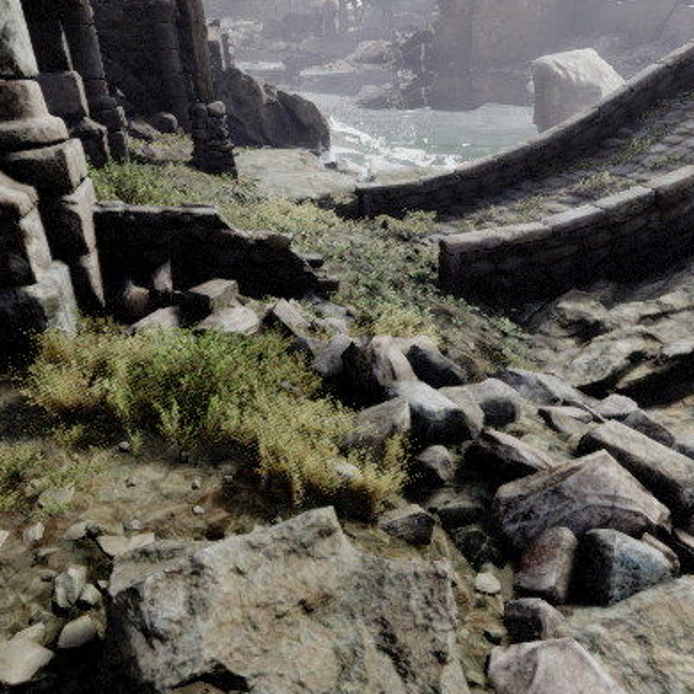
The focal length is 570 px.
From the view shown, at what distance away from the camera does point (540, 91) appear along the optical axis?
27769 millimetres

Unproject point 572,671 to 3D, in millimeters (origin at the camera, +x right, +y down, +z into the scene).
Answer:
(876, 1268, 2280)

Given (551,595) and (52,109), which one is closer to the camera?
(551,595)

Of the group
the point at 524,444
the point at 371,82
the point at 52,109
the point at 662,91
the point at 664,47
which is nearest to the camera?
the point at 524,444

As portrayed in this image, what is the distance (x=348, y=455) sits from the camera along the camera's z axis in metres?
3.21

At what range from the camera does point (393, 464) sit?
11.1ft

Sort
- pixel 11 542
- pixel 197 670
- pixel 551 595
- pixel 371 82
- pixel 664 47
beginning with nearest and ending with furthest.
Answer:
pixel 197 670, pixel 11 542, pixel 551 595, pixel 664 47, pixel 371 82

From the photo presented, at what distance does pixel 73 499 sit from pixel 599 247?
22.7ft

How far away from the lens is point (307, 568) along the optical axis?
2076 mm

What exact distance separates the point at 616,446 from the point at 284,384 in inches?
86.1

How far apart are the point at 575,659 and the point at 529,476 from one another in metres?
1.05

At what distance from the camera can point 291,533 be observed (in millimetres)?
2103

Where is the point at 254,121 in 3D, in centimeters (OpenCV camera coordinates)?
(-292, -709, 1761)

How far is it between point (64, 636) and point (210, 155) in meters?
9.40

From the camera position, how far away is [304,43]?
2918 inches

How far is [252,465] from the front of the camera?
127 inches

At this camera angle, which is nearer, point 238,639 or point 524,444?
point 238,639

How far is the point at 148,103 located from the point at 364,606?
13.7 meters

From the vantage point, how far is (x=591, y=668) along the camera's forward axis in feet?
7.58

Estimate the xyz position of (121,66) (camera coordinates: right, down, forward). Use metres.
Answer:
(-5.17, -6.42, 12.67)

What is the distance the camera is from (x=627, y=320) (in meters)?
6.44

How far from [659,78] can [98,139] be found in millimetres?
9979

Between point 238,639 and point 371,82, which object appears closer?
point 238,639
